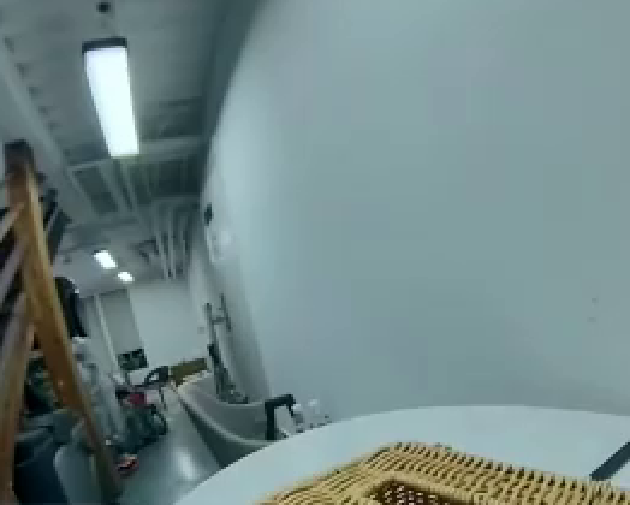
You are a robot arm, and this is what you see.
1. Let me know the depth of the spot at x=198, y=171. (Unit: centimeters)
about 365.3 centimeters
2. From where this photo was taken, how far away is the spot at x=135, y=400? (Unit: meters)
about 3.523 meters
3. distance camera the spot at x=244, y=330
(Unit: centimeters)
about 289.6 centimeters
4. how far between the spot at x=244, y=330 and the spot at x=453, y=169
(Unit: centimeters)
about 249.0 centimeters
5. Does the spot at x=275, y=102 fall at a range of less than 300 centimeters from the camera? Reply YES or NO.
YES
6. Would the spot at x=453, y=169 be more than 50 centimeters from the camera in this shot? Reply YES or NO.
YES
